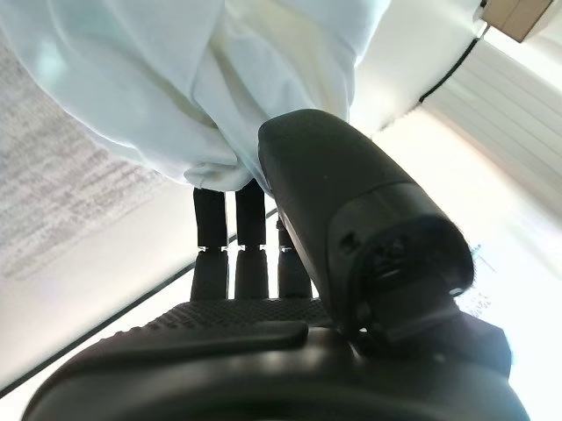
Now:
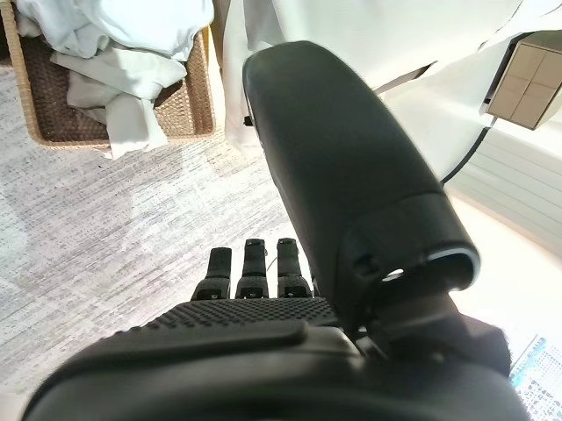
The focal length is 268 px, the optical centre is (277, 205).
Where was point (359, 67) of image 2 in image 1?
out of view
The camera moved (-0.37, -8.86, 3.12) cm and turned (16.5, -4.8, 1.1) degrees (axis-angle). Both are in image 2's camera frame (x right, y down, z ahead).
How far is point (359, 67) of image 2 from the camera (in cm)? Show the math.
In image 1: out of view, so can't triangulate
Estimated depth: about 56.6 cm
